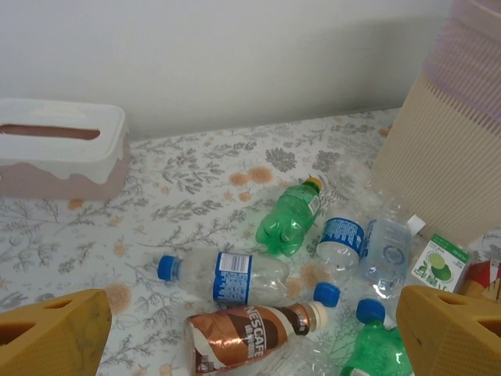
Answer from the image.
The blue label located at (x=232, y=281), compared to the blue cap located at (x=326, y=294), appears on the left side in the image.
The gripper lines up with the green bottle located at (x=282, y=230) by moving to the right.
